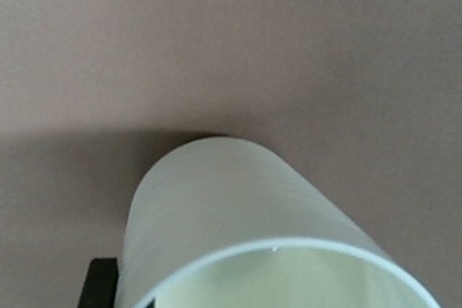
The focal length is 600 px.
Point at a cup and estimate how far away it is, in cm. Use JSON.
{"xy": [273, 290], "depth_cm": 19.5}
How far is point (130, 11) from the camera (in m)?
0.178
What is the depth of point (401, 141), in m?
0.193
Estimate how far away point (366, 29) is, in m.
0.181
